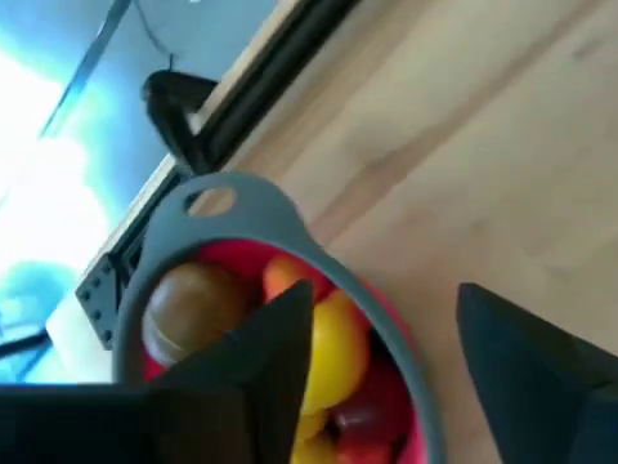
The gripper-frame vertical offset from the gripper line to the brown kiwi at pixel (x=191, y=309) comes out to 5.2 cm down.
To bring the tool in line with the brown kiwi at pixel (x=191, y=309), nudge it left.
